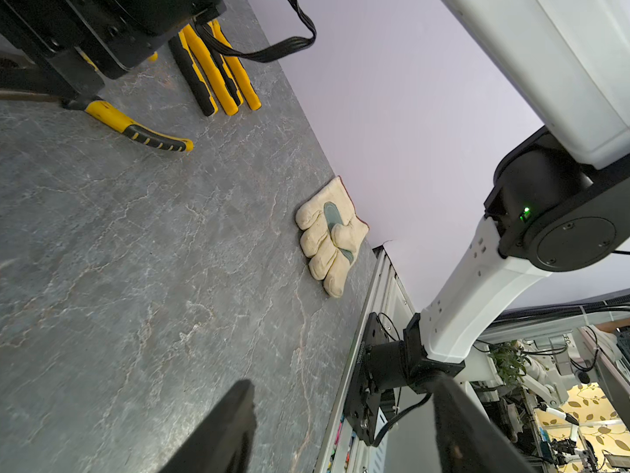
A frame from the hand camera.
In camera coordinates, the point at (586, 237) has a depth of 189 mm.
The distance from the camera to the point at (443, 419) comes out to 73 mm.
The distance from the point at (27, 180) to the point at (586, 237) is 374 mm.
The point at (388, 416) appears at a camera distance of 467 mm.
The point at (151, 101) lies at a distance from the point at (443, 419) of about 343 mm.
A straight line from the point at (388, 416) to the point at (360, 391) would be 93 mm long.
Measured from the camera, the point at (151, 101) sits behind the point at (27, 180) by 97 mm.
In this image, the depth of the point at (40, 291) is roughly 192 mm.
